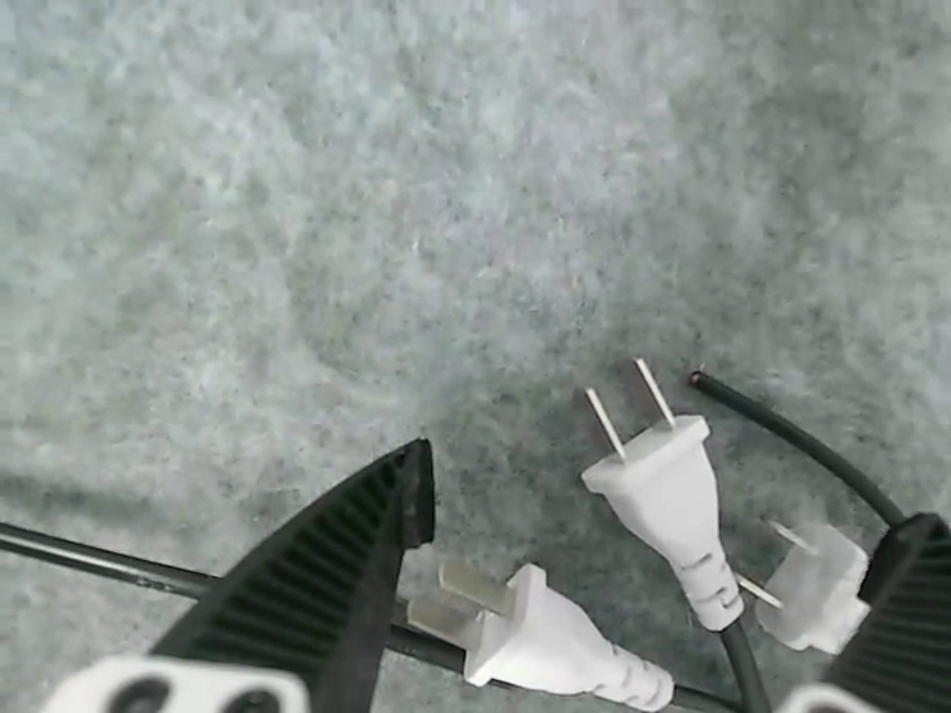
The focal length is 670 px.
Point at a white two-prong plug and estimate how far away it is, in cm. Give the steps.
Position in the image: (818, 580)
Opposite edges: (804, 648), (828, 524)
Size in pixels = √((828 - 804)² + (648 - 524)²) = 126 px
Real size ≈ 2.5 cm
Distance = focal length · real size / size in pixels = 670 · 2.5 / 126 = 13.3 cm
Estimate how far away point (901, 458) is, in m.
0.142
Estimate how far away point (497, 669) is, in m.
0.127
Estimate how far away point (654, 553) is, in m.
0.140
